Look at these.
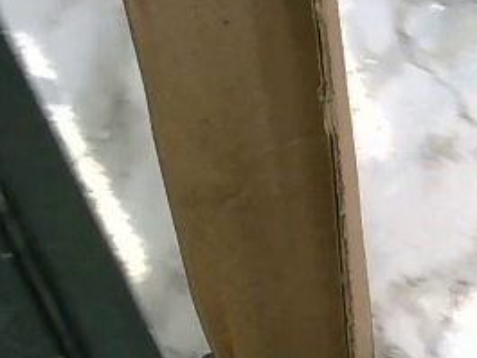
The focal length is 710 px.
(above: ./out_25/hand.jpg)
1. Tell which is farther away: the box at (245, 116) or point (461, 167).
Point (461, 167)
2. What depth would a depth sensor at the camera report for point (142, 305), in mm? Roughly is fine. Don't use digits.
Two hundred ninety-eight millimetres
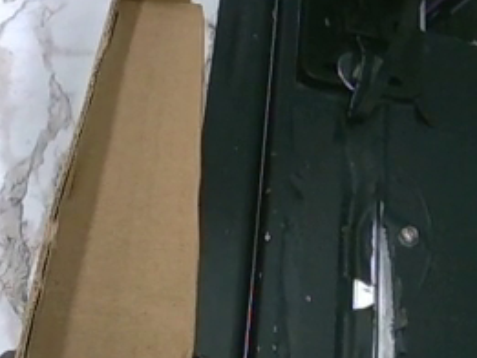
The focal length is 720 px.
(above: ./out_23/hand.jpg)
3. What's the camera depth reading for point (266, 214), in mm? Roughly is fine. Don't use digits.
Three hundred seventy-three millimetres
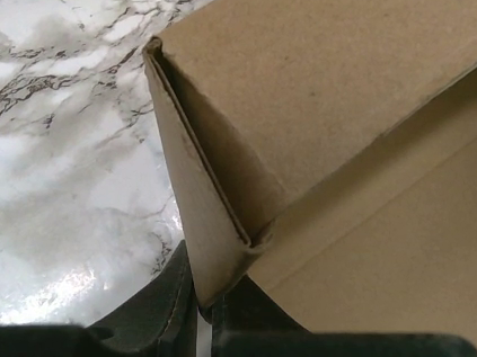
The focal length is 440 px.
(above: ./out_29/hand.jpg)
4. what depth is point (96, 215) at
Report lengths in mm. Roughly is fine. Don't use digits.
Two hundred millimetres
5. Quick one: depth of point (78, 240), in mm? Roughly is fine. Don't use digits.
One hundred ninety-five millimetres
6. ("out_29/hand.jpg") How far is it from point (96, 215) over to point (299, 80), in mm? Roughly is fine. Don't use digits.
One hundred fifty millimetres
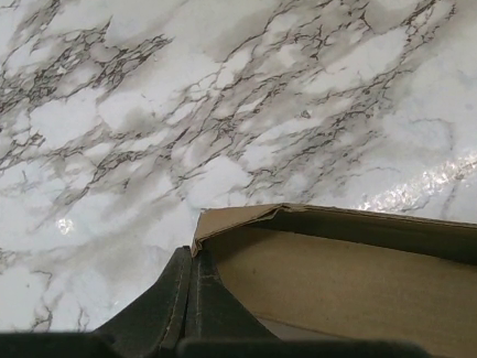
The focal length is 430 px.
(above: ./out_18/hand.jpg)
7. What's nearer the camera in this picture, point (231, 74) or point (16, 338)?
Point (16, 338)
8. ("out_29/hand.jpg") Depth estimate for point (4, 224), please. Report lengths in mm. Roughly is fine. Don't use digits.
One hundred ninety millimetres
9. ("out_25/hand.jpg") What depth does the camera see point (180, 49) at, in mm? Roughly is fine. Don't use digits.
One hundred sixteen millimetres
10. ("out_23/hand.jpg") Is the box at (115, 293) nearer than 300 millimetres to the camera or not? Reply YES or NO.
YES
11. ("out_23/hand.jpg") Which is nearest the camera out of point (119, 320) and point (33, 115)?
Point (119, 320)
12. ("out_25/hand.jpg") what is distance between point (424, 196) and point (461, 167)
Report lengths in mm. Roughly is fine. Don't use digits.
Twenty millimetres
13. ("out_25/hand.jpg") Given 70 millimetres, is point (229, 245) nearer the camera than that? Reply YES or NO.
NO
